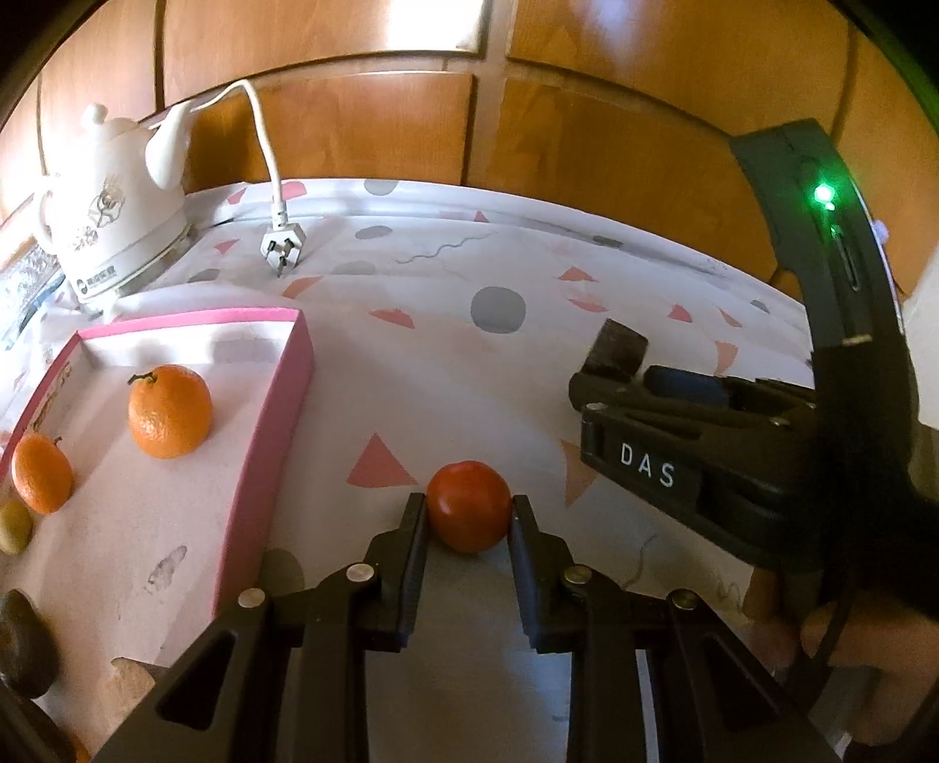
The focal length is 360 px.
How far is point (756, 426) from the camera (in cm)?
7.2
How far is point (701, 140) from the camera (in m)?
0.215
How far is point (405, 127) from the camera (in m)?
0.251
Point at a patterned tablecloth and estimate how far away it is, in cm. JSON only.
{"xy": [529, 364], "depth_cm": 18.2}
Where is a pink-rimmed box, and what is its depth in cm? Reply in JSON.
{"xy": [259, 446], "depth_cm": 10.1}
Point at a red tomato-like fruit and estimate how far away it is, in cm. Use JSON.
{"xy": [468, 514], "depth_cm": 10.7}
